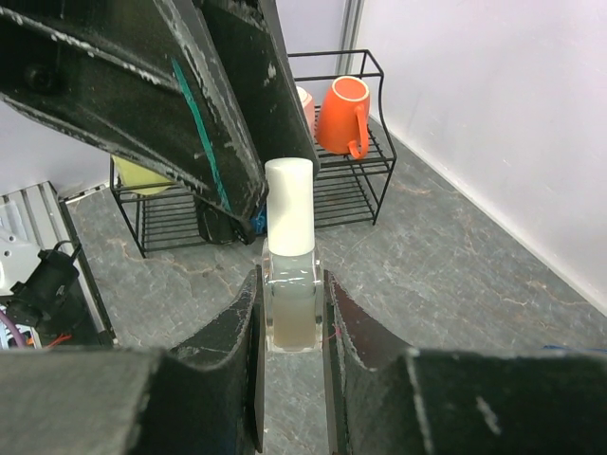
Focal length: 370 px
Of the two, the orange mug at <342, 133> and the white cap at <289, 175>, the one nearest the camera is the white cap.
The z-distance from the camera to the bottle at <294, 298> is 4.8 inches.
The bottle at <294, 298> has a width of 0.7 inches.
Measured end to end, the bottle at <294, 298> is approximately 2.6 inches.
